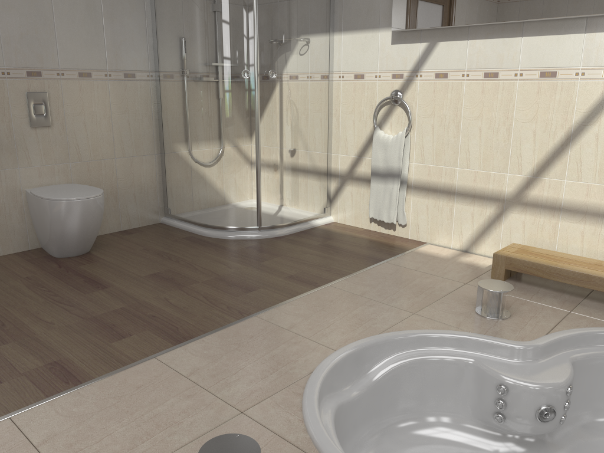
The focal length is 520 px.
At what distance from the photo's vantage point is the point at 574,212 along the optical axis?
8.97 ft

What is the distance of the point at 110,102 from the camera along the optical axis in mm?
3399

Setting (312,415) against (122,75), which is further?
(122,75)

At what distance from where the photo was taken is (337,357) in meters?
1.90

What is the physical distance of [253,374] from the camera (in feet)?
5.99

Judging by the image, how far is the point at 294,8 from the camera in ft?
10.7

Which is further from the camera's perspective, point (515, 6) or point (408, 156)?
point (408, 156)

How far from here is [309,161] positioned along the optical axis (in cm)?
362

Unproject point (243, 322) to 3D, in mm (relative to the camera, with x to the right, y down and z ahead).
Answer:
(-249, 410, 2222)

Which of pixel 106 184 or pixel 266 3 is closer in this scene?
pixel 266 3

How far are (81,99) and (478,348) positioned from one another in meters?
2.71

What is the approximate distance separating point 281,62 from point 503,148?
1429 mm

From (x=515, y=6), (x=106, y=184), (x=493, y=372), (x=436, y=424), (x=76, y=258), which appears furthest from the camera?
(x=106, y=184)

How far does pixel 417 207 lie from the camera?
337cm

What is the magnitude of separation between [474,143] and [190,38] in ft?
6.06

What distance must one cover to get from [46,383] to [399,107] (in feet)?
8.22

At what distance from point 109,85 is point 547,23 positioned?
8.51ft

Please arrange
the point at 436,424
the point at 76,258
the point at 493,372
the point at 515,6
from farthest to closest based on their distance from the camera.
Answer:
the point at 76,258 → the point at 515,6 → the point at 436,424 → the point at 493,372

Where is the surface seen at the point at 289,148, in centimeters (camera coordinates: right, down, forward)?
(-8, -51, 345)

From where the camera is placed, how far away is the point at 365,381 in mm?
2002

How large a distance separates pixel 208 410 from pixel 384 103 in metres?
2.39

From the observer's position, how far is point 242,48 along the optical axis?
125 inches

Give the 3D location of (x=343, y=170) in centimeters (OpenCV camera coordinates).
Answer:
(30, -40, 373)
